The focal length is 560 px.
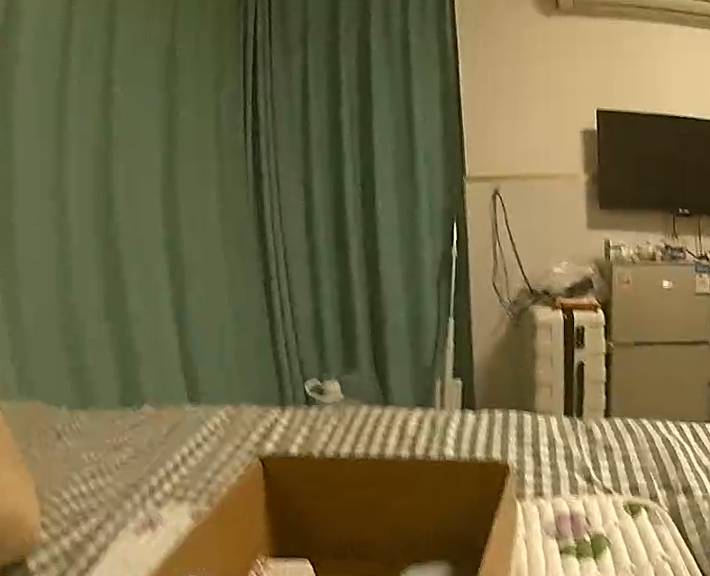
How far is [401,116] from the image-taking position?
8.079 ft

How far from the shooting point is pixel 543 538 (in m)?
0.434

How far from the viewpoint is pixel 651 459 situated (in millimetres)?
536

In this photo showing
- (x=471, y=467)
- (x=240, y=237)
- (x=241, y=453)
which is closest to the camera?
(x=471, y=467)

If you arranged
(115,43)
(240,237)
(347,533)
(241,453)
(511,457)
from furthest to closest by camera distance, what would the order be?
(240,237) → (115,43) → (241,453) → (511,457) → (347,533)

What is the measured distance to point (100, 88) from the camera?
149.1 cm

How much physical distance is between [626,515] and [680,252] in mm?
1776

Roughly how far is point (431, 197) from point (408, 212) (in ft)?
0.397

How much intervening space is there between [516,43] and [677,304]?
1.334 metres

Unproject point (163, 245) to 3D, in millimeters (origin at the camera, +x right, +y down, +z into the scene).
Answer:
(-644, -168, 1804)

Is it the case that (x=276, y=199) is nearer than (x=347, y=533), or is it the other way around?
(x=347, y=533)

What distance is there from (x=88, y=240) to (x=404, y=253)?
55.76 inches

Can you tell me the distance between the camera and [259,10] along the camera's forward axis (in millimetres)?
2498

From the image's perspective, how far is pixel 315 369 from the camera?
262.1cm

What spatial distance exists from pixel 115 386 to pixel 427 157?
159.6cm

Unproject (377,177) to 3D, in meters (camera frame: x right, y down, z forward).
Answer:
(0.089, -0.496, 2.466)

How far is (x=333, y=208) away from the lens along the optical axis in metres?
2.563

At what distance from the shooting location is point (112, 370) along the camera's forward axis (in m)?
1.537

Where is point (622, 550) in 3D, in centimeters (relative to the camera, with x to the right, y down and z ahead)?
(22.2, 21.6, 38.9)

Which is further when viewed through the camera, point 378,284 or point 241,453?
point 378,284

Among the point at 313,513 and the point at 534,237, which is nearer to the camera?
the point at 313,513

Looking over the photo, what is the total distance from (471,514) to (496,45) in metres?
2.339

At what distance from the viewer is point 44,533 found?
46.3 centimetres
